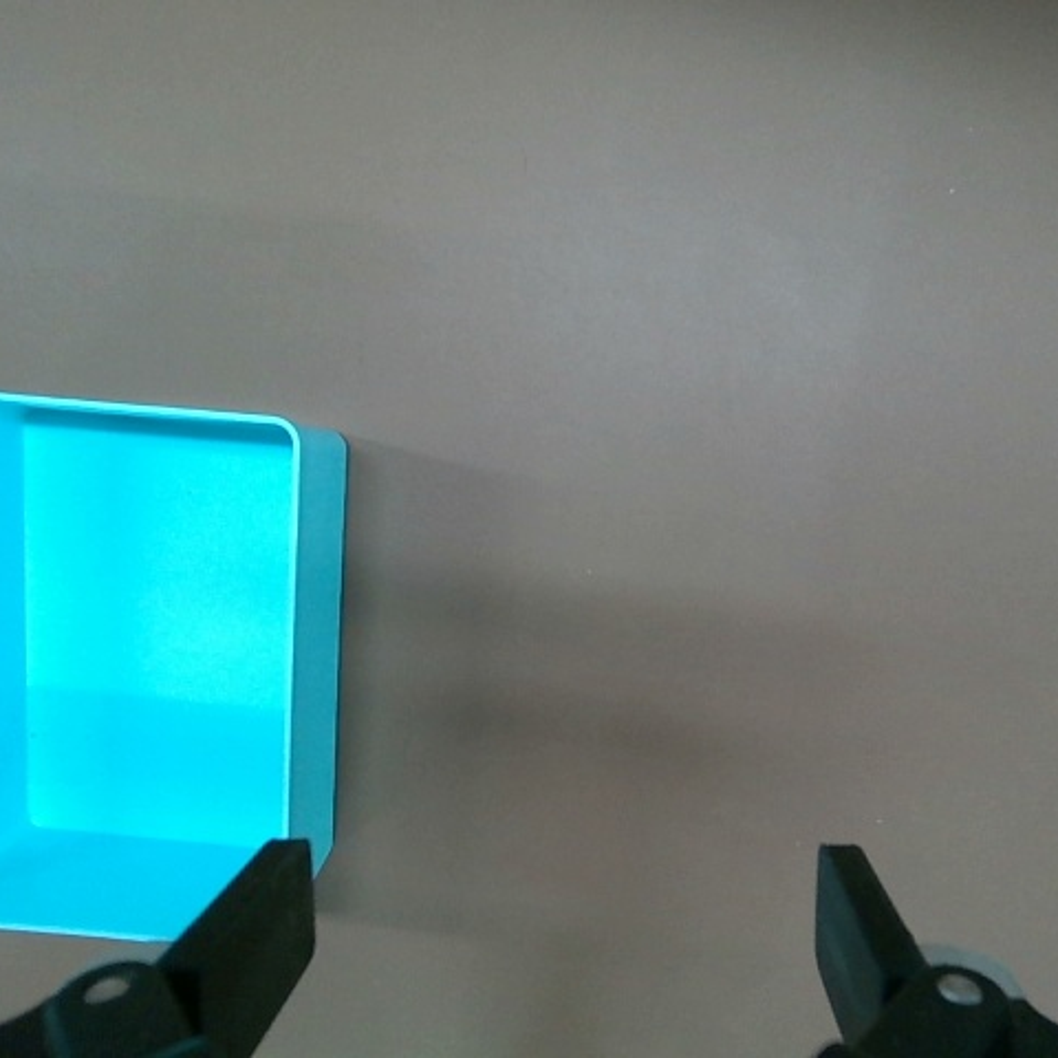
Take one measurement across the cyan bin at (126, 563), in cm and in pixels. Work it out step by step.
Real size ≈ 33.4 cm
Edge pixels: (110, 935), (129, 406)
Apparent size = √((129 - 110)² + (935 - 406)²) = 529 px
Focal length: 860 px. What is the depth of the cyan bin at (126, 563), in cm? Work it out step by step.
Distance from the camera = focal length × real size / apparent size = 860 × 33.4 / 529 = 54.3 cm
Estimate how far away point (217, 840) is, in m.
0.607
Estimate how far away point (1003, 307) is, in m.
0.550
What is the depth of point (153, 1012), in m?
0.099
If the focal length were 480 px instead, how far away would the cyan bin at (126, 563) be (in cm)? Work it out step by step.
Distance from the camera = focal length × real size / apparent size = 480 × 33.4 / 529 = 30.3 cm
